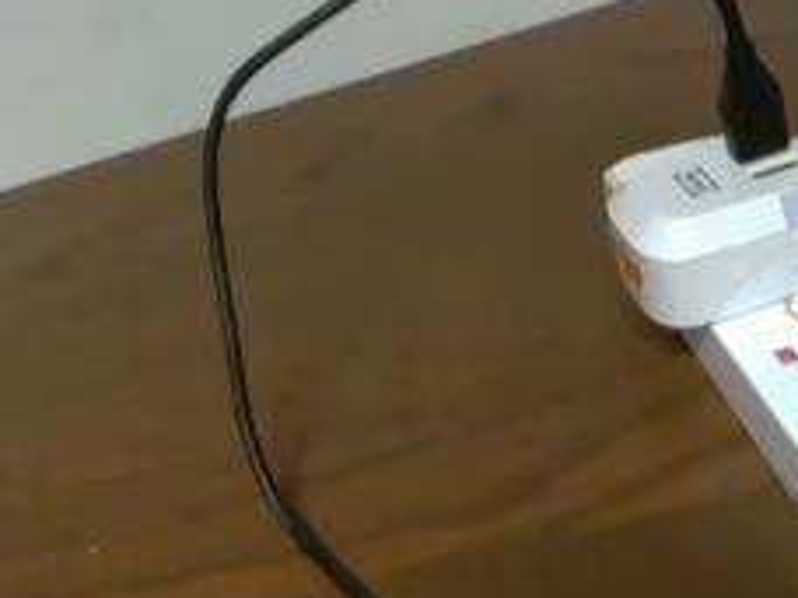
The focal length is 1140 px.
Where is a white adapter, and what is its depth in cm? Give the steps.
Position in the image: (726, 229)
Edge pixels: (720, 139), (765, 304)
Apparent span = √((765 − 720)² + (304 − 139)²) = 171 px
Physical span ≈ 5.1 cm
Depth = focal length × physical span ÷ apparent span = 1140 × 5.1 ÷ 171 = 34.0 cm
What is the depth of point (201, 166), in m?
0.57
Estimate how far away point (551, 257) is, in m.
0.41
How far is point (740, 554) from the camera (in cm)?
28.6
